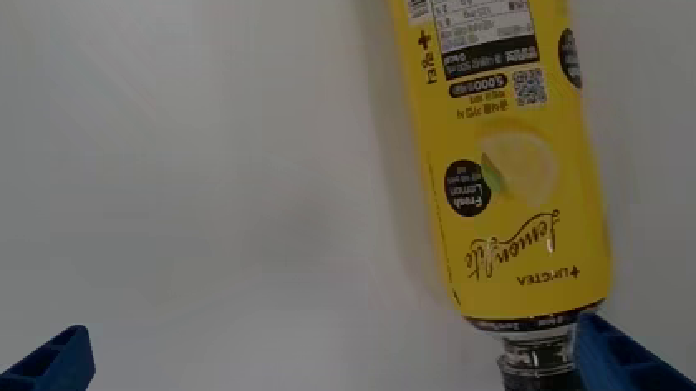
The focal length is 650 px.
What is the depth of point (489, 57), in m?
0.215
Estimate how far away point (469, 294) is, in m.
0.227
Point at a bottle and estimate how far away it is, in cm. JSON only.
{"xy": [489, 57], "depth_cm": 21.5}
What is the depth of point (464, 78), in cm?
21.8
